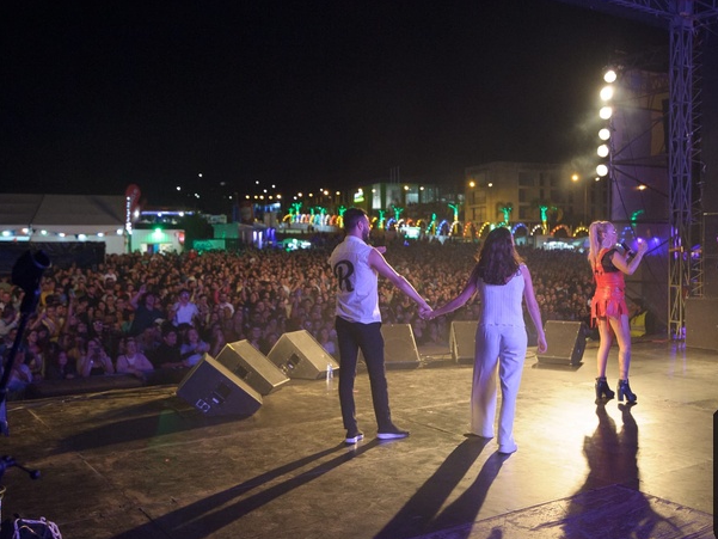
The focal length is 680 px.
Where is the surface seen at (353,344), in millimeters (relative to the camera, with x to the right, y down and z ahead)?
(-46, 607, 5499)

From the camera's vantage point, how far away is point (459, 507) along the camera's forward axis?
13.1 feet

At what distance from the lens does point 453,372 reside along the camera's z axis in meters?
8.54

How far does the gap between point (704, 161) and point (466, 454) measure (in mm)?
10550

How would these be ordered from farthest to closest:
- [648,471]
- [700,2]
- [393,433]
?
[700,2]
[393,433]
[648,471]

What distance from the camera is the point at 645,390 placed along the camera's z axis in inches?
292

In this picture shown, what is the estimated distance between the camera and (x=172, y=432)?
5.78 m

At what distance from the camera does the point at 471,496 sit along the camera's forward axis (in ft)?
13.6

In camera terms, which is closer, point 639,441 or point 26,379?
point 639,441

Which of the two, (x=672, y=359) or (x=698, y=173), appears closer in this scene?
(x=672, y=359)

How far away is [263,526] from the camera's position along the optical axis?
3.77m

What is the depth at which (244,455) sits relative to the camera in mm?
5085

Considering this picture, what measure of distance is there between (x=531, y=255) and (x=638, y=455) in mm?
23165

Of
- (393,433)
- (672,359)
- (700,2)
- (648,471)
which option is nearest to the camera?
(648,471)

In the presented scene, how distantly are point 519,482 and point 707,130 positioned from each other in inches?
438

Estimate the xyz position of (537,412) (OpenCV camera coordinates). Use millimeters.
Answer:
(1682, 1354, 6358)

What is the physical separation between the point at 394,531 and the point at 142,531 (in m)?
1.36

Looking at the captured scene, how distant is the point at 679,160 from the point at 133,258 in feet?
48.4

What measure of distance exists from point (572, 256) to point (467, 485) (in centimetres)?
2638

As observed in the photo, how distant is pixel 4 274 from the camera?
68.7ft

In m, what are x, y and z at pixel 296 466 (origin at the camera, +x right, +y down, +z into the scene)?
(-0.43, 1.38, 4.82)

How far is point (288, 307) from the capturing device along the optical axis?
12549 millimetres

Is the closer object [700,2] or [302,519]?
[302,519]
